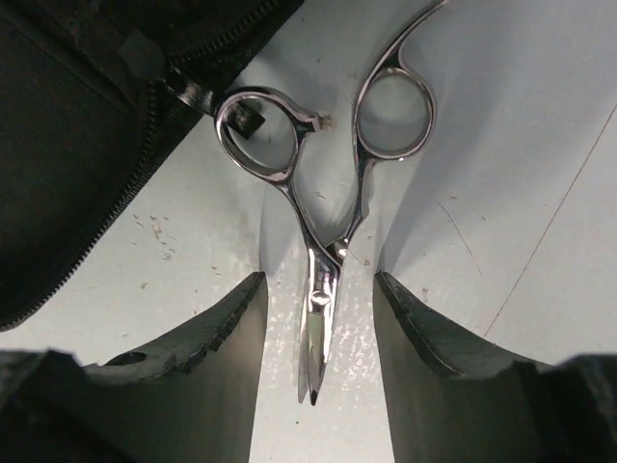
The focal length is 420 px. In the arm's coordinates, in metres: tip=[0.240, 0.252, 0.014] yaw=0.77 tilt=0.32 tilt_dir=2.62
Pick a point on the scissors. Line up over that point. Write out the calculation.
Scissors: at (321, 251)
Where the gripper would land: (320, 278)
Gap right in the picture ≈ 0.001 m
Gap up in the picture ≈ 0.013 m
Picture right, in the arm's axes = (cos(yaw), sin(yaw)) = (cos(0.77), sin(0.77)) = (0.718, 0.696)
Picture up, in the arm's axes = (-sin(yaw), cos(yaw)) = (-0.696, 0.718)
Move = gap right · picture right + gap up · picture up = 0.001 · (0.718, 0.696) + 0.013 · (-0.696, 0.718) = (-0.008, 0.010) m
Goal = tip + move = (0.240, 0.252) + (-0.008, 0.010) = (0.232, 0.262) m
Distance to move = √((-0.008)² + 0.010²) = 0.013 m
Lined up already (within 0.02 m)? 0.013 < 0.02, so yes
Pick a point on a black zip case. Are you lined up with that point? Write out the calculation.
Black zip case: at (25, 145)
Where the gripper would land: (320, 278)
Gap right in the picture ≈ -0.076 m
Gap up in the picture ≈ 0.057 m
Picture right, in the arm's axes = (cos(yaw), sin(yaw)) = (cos(0.77), sin(0.77)) = (0.718, 0.696)
Picture up, in the arm's axes = (-sin(yaw), cos(yaw)) = (-0.696, 0.718)
Move = gap right · picture right + gap up · picture up = -0.076 · (0.718, 0.696) + 0.057 · (-0.696, 0.718) = (-0.094, -0.012) m
Goal = tip + move = (0.240, 0.252) + (-0.094, -0.012) = (0.146, 0.240) m
Distance to move = √((-0.094)² + (-0.012)²) = 0.095 m
Lined up (within 0.02 m)? 0.095 ≥ 0.02, so no
